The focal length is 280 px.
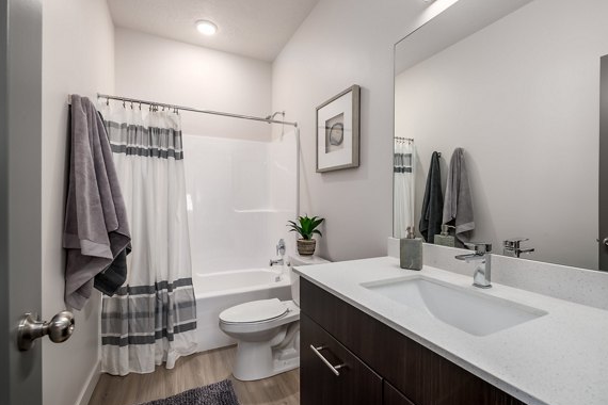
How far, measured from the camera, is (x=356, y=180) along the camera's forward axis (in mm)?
1752

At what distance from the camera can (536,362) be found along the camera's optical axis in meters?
0.52

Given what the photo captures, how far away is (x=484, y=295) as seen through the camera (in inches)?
35.5

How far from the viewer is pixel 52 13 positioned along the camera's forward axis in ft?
3.96

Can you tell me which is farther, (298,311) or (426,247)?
(298,311)

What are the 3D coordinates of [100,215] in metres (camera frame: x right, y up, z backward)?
(-0.96, -0.06, -1.36)

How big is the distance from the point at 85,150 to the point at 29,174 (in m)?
1.00

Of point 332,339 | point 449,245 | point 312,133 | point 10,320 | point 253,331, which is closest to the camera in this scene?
point 10,320

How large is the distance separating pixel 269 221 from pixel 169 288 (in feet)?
4.25

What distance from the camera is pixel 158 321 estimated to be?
6.64 feet

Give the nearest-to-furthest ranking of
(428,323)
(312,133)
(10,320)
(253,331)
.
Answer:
(10,320), (428,323), (253,331), (312,133)

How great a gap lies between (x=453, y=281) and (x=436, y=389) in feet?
1.74

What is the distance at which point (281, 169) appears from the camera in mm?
2908

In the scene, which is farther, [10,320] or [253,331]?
[253,331]

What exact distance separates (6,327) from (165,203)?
1.77 meters

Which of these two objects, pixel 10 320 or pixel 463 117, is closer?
pixel 10 320

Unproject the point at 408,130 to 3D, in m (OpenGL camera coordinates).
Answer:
(0.51, 0.35, -1.38)

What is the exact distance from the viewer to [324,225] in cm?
211

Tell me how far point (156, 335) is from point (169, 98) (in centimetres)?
208

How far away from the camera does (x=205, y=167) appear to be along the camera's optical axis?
2884 mm

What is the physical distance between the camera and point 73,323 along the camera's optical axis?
0.53 m

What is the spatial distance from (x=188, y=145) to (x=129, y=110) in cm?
75

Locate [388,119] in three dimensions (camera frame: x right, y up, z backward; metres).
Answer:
(0.45, 0.44, -1.50)
